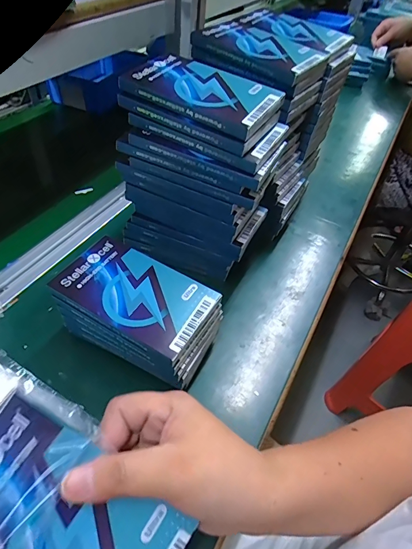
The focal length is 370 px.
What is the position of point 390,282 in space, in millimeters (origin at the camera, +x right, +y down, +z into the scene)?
(718, 30, 1441)

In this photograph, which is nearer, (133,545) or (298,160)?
(133,545)

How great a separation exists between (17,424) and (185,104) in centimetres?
26.8

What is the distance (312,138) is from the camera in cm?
47.5

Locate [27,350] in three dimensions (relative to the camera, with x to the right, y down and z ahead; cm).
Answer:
(-17.5, 7.4, 36.3)

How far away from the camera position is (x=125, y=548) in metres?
0.205

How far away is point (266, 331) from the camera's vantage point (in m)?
0.403

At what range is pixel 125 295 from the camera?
0.320 metres

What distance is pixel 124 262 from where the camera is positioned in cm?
34.4

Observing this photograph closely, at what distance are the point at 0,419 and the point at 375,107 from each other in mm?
1017

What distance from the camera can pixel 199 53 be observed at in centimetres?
41.0

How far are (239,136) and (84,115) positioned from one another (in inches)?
21.97

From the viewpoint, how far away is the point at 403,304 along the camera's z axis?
4.534 feet

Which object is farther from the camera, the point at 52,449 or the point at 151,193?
the point at 151,193

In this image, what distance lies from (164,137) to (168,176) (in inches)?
1.44

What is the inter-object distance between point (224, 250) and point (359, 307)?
3.778 feet

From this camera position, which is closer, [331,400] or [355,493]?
[355,493]

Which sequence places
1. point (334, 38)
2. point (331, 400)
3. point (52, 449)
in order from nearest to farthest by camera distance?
1. point (52, 449)
2. point (334, 38)
3. point (331, 400)

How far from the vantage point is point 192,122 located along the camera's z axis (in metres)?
0.321

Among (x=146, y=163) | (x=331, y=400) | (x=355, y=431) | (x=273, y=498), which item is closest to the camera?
(x=273, y=498)

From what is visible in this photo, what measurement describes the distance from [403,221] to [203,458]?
3.522 feet

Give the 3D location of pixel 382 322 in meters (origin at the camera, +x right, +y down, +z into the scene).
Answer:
(0.658, 0.179, 1.376)

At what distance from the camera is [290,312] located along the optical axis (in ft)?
1.397
